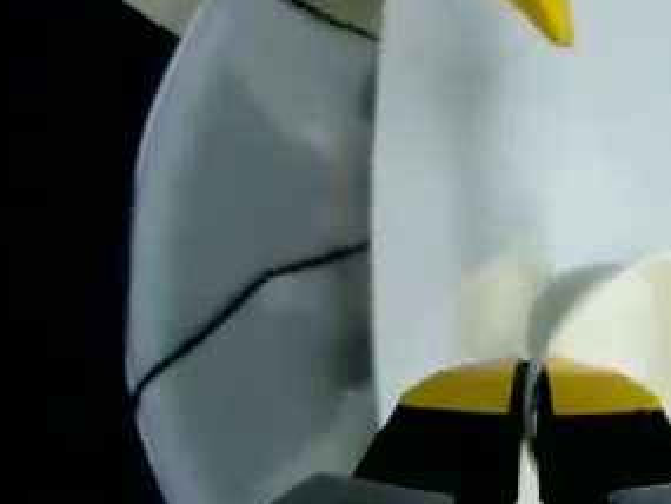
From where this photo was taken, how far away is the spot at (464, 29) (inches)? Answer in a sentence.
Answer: The spot at (464, 29) lies at roughly 15.1 inches from the camera.
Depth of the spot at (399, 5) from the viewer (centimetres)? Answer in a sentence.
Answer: From the viewpoint of this photo, the spot at (399, 5) is 40.2 centimetres away.
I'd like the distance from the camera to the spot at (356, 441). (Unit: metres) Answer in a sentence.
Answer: Looking through the camera, the spot at (356, 441) is about 0.432 metres away.
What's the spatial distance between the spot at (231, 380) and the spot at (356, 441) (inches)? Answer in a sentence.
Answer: The estimated distance from the spot at (356, 441) to the spot at (231, 380) is 5.7 inches.
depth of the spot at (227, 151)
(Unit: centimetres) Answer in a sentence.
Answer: The camera sees the spot at (227, 151) at a depth of 32.9 centimetres.
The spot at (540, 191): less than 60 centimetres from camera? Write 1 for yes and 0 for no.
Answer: 1
